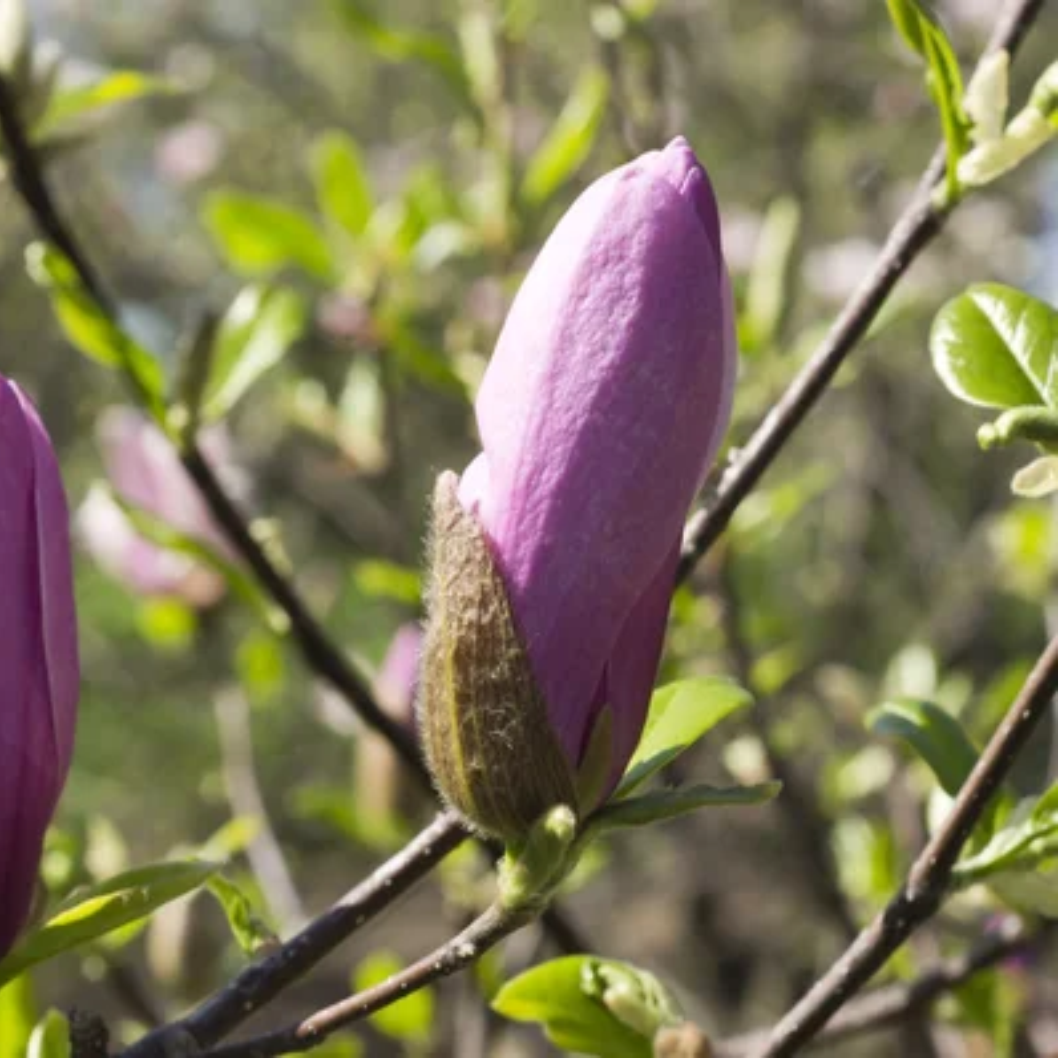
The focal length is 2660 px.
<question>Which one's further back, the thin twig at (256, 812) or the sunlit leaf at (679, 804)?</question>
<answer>thin twig</answer>
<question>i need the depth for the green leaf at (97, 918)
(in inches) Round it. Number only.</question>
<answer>13</answer>
